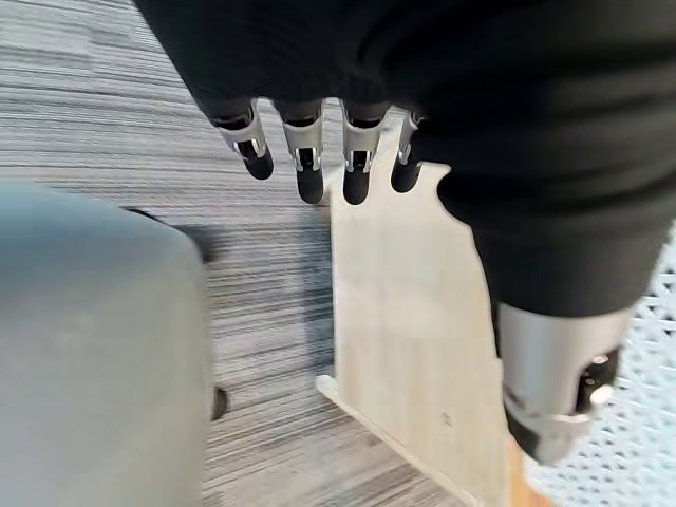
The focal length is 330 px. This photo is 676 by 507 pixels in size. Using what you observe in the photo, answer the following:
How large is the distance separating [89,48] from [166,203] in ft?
0.749

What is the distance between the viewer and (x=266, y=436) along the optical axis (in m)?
0.581

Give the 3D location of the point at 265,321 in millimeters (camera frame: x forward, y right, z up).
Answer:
(580, -141, -88)

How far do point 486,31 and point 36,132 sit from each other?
59.4cm

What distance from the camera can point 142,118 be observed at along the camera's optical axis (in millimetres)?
487

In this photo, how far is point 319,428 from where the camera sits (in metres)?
0.631

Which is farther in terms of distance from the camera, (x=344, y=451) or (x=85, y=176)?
(x=344, y=451)

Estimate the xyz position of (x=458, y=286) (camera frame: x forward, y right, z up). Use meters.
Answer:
(0.344, 0.117, -0.016)

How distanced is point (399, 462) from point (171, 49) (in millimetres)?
812

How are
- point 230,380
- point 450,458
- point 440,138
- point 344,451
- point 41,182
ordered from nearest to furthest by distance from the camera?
point 440,138 < point 450,458 < point 41,182 < point 230,380 < point 344,451

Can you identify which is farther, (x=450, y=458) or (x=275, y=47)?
(x=450, y=458)

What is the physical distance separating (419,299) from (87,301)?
0.313m

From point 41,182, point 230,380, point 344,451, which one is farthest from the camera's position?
point 344,451

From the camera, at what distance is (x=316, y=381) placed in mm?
629

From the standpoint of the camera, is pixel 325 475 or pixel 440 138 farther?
pixel 325 475

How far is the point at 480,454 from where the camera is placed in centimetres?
32.1

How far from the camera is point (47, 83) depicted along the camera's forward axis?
0.436m

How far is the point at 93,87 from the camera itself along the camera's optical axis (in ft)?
1.508

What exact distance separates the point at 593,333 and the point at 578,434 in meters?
0.032

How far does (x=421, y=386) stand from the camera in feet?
1.278

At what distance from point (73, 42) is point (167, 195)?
23.0cm

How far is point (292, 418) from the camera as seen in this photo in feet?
1.984

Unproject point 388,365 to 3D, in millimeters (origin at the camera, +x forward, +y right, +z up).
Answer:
(446, 57, -127)
